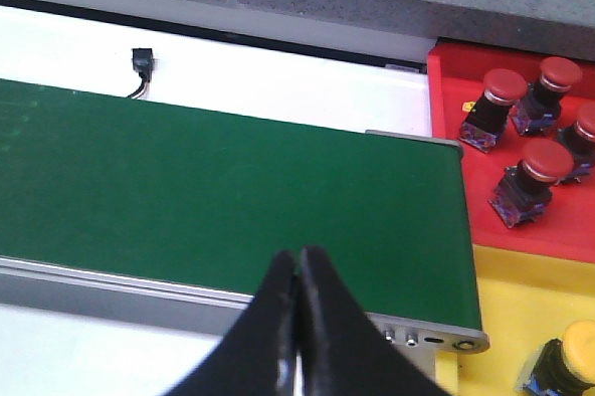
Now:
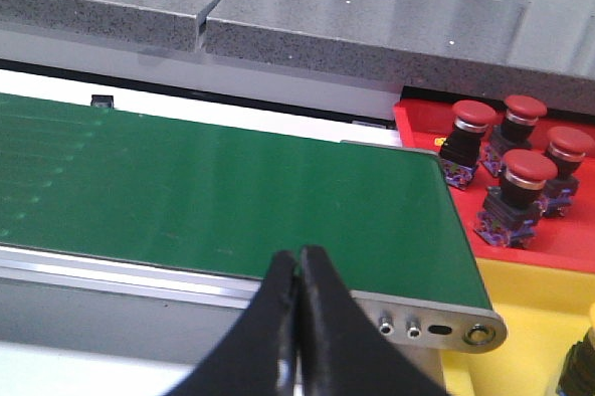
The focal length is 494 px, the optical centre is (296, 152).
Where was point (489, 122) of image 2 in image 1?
[517, 97]
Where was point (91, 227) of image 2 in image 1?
[148, 247]
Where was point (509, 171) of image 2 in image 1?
[525, 162]
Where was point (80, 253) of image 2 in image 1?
[141, 275]
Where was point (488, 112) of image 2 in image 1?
[518, 85]
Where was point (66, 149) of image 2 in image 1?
[118, 155]
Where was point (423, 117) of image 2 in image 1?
[458, 63]
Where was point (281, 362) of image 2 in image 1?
on the gripper
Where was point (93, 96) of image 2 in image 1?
[134, 51]
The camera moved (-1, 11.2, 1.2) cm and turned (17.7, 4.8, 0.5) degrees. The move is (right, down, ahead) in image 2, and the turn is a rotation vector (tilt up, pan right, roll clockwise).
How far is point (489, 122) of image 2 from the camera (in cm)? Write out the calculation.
Same point in image 1: (517, 97)
Lens distortion: small
With the camera's turn undone = (517, 97) rotated by (-17.7, -4.8, -0.5) degrees = (471, 249)
Shift in y = 249 − 122 = 127 px
Pixels from centre = 249 − 152 = 97 px
Depth = (focal length × move down − pixels from centre × move ahead) ÷ shift = (494 × 11.2 − 97 × 1.2) ÷ 127 = (5532.8 − 116.4) ÷ 127 = 5416.4 ÷ 127 = 42.6 cm
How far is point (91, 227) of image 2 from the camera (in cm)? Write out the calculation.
Same point in image 1: (148, 247)
Lens distortion: small
With the camera's turn undone = (148, 247) rotated by (-17.7, -4.8, -0.5) degrees = (82, 429)
Shift in y = 429 − 227 = 202 px
Pixels from centre = 429 − 152 = 277 px
Depth = (focal length × move down − pixels from centre × move ahead) ÷ shift = (494 × 11.2 − 277 × 1.2) ÷ 202 = (5532.8 − 332.4) ÷ 202 = 5200.4 ÷ 202 = 25.7 cm
